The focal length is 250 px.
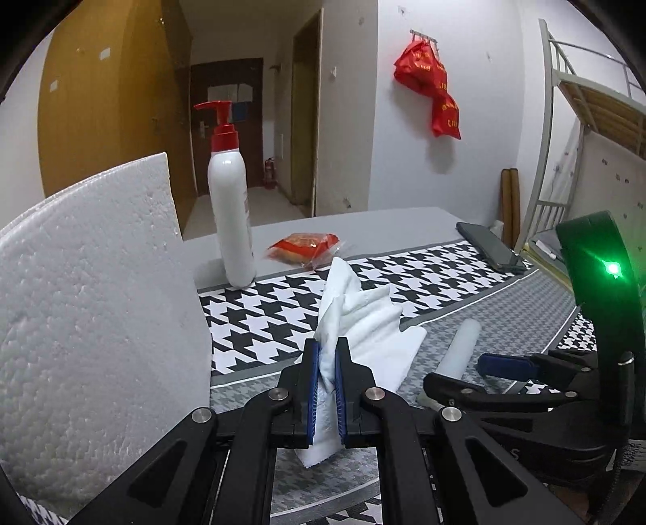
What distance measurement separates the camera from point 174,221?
135 millimetres

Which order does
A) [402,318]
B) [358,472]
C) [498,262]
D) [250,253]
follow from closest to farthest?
[358,472]
[402,318]
[250,253]
[498,262]

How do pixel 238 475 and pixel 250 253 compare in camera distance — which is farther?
pixel 250 253

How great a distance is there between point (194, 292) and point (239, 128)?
3659 millimetres

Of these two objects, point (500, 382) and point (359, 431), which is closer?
point (359, 431)

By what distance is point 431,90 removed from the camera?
93.9 centimetres

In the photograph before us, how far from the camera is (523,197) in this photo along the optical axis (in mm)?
1654

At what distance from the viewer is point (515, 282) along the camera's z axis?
29.2cm

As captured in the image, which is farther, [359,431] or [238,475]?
[359,431]

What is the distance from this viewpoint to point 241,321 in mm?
225

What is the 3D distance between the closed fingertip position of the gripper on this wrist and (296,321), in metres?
0.10

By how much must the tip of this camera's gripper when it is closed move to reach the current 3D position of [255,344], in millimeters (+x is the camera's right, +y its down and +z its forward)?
(-60, 20, 74)

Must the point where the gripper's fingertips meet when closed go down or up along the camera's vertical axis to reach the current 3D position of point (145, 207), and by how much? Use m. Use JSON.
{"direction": "up", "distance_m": 0.070}

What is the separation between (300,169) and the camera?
2544mm

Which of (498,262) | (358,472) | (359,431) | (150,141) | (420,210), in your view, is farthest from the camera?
(150,141)

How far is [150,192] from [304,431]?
0.13m

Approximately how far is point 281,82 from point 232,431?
3.43m

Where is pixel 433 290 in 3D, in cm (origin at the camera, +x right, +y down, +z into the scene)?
(12.7, 1.0, 27.3)

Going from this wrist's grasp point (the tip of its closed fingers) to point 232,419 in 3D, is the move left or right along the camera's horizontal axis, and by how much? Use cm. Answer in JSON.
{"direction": "left", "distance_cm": 2.9}

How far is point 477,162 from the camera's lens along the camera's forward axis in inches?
55.91

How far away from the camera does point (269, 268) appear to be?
30.2 cm

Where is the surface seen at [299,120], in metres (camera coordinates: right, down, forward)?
(-0.263, -1.684, 2.217)

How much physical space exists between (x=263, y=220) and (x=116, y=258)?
2.46 metres

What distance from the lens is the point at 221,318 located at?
22.8 centimetres

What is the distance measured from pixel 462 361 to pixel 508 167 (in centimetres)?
231.2

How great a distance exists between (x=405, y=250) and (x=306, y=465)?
1.031ft

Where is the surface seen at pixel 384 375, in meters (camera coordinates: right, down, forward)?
(0.031, 0.049, 0.120)
